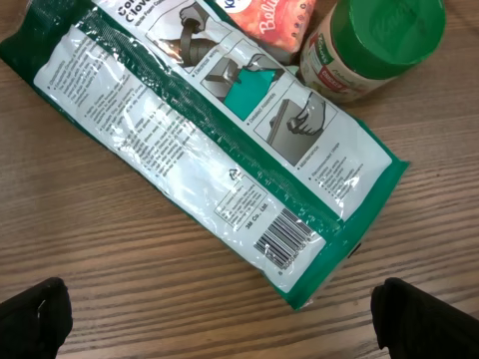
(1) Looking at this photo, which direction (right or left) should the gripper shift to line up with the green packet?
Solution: right
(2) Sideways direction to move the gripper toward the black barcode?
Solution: right
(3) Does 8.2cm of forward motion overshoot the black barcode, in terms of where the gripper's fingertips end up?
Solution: no
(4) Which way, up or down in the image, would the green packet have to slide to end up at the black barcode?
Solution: down
